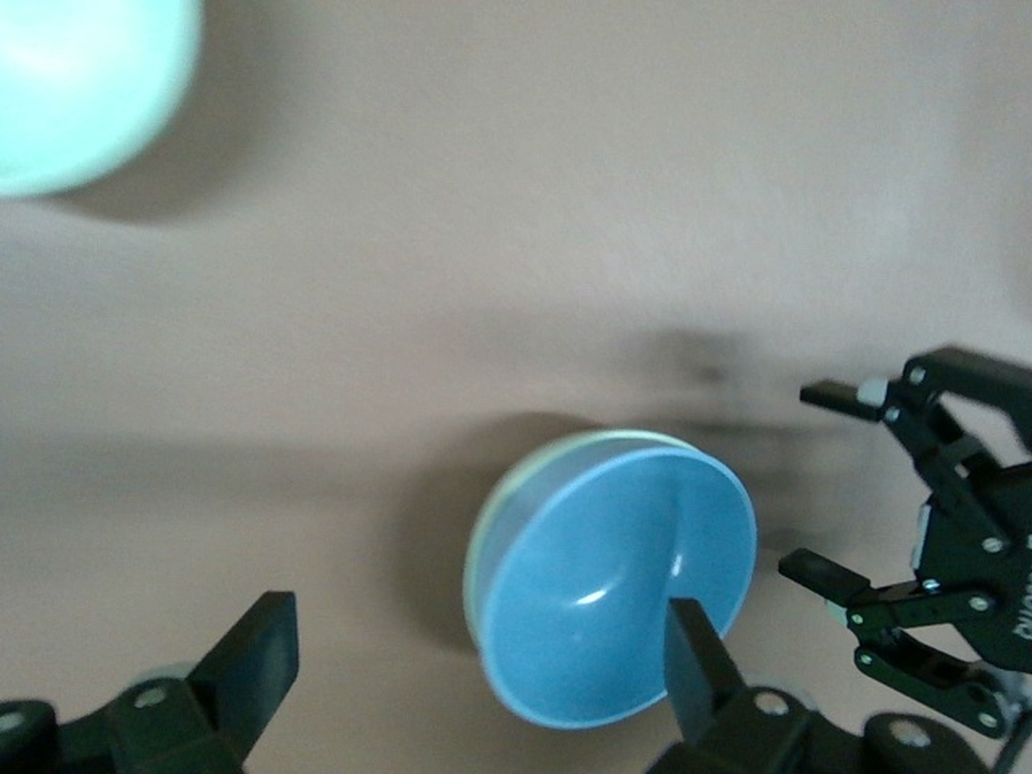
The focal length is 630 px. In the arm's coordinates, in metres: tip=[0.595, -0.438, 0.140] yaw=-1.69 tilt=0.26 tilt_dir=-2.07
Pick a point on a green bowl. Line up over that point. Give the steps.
Green bowl: pixel (478, 557)
Where the gripper would land: (429, 473)
Error right in the picture ≈ 0.013 m
Error up in the picture ≈ -0.019 m
Picture right, in the arm's axes = (cos(yaw), sin(yaw)) = (cos(-1.69), sin(-1.69)) = (-0.119, -0.993)
Picture up, in the arm's axes = (-sin(yaw), cos(yaw)) = (0.993, -0.119)
Move = error right * picture right + error up * picture up = 0.013 * (-0.119, -0.993) + (-0.019) * (0.993, -0.119) = (-0.020, -0.011) m
New position = tip + move = (0.595, -0.438) + (-0.020, -0.011) = (0.575, -0.449) m
Distance to move = sqrt((-0.020)^2 + (-0.011)^2) = 0.023 m
Lined up before moving (within 0.02 m)? 0.023 >= 0.02, so no
